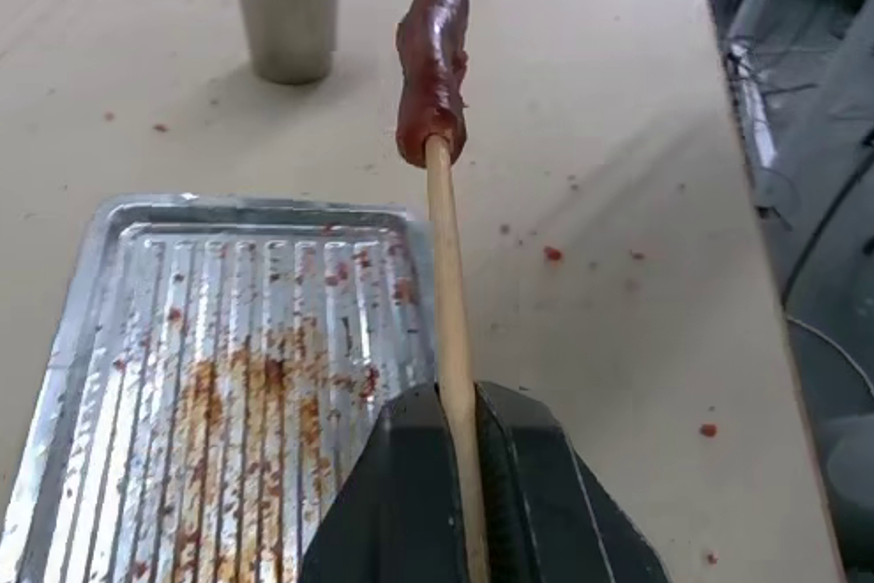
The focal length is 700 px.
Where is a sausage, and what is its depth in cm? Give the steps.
Position in the image: (431, 106)
Endpoints: (404, 70), (466, 72)
Size in pixels = sqrt((466 - 404)^2 + (72 - 70)^2) = 62 px
Physical size ≈ 1.4 cm
Distance from the camera = focal length * physical size / size in pixels = 700 * 1.4 / 62 = 15.8 cm
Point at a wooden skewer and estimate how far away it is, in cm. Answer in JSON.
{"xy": [454, 366], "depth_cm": 10.0}
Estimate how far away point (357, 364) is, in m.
0.26
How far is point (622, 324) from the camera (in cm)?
27.6
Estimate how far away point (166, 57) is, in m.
0.41
